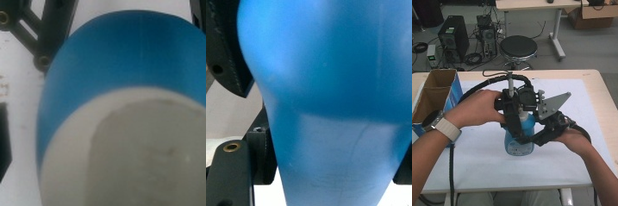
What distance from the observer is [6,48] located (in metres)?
0.309

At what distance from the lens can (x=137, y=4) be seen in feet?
0.985

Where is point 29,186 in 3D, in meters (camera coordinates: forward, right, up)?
(0.321, -0.089, -0.101)

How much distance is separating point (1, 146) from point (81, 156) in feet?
0.141

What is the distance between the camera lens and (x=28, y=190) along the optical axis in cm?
32.1

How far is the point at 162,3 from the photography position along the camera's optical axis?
0.299 meters

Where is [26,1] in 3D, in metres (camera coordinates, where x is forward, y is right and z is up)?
(0.106, -0.030, 0.040)

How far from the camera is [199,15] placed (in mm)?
101

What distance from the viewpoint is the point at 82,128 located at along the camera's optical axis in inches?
2.61

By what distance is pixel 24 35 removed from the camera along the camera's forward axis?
0.110 metres

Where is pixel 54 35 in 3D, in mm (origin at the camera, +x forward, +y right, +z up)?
(106, -19, 26)

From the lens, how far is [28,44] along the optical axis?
0.114m

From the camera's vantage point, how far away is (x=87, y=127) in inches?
2.60
